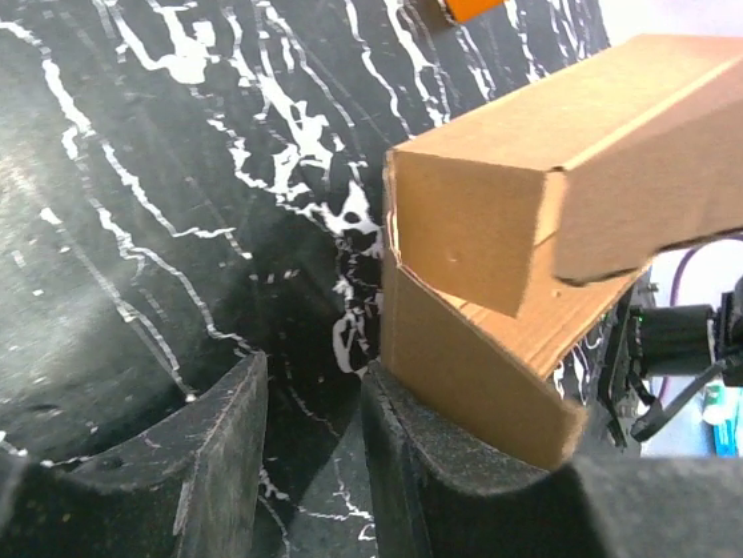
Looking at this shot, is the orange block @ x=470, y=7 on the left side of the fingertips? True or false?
false
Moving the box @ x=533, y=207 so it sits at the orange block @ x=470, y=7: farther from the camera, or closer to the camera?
farther
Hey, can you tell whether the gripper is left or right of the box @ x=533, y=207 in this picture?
left
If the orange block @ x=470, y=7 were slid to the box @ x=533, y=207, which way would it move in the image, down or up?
down
